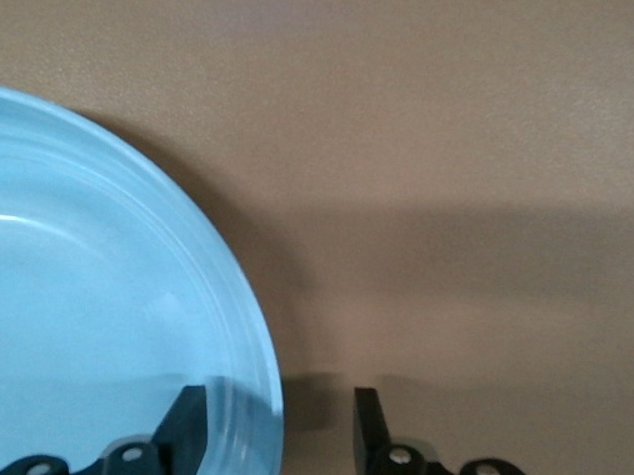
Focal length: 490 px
If I'm looking through this camera, how far away is point (404, 180)? (Unit: inches) Answer in JSON.

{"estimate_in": 6.1}

Point (404, 180) and point (323, 418): distance? (Unit: inches) Answer in JSON.

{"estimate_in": 3.4}

How far would I have to move to get from point (208, 418) to the blue plate near (49, 311) in a straight line? (Unit: inches) Answer in JSON.

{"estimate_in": 2.5}

What is the distance between the camera and the blue plate near (49, 311)? (Unit: inches) Answer in JSON.

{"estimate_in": 6.2}

What distance separates point (399, 69) from the camera? (Unit: inches) Answer in JSON.

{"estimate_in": 5.9}

Point (55, 169) is how far from the camera? (Unit: inches) Answer in JSON.

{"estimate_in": 5.8}

Checking: how far is point (208, 418) from my camera right now? (Unit: inches) Answer in JSON.

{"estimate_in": 6.3}

